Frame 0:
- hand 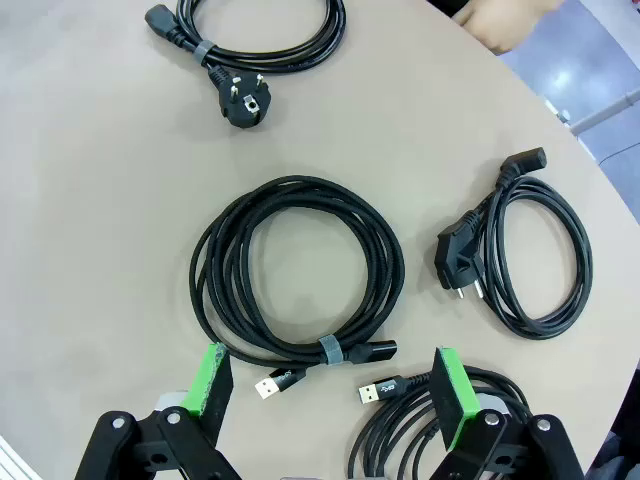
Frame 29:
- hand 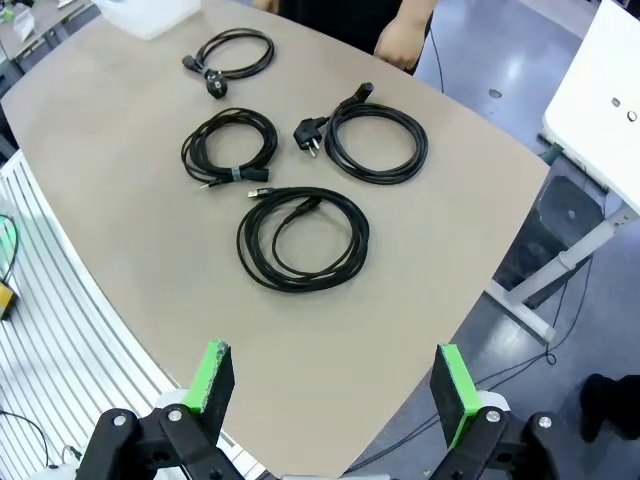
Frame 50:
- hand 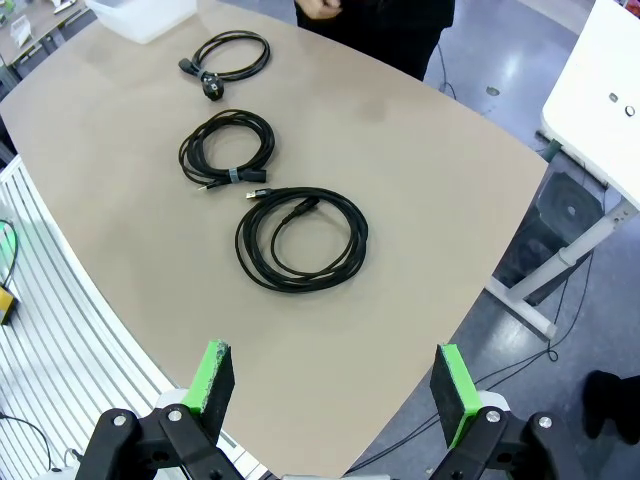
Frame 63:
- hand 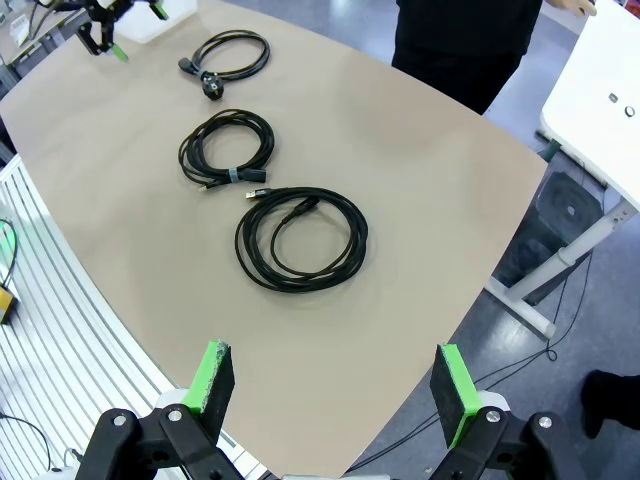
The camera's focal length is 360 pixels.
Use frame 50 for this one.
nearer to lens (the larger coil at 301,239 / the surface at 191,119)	The larger coil at 301,239.
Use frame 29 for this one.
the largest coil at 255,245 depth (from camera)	0.449 metres.
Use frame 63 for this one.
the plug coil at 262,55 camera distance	0.598 metres.
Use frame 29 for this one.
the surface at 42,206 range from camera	0.686 metres.
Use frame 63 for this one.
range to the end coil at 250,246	0.451 metres.
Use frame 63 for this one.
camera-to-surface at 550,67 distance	1.753 metres.
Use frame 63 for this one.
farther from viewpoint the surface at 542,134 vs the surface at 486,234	The surface at 542,134.
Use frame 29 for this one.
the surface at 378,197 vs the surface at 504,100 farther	The surface at 504,100.
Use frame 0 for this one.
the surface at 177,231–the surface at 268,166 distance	0.082 metres.
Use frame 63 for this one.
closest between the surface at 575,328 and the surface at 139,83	The surface at 139,83.
